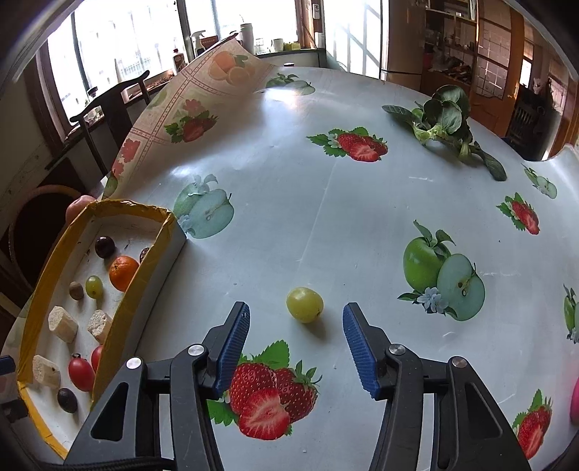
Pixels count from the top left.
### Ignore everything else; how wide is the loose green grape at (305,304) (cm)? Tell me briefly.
The breadth of the loose green grape at (305,304) is about 2.6 cm.

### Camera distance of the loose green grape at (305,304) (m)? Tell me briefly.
In this image, the depth of the loose green grape at (305,304) is roughly 0.147 m.

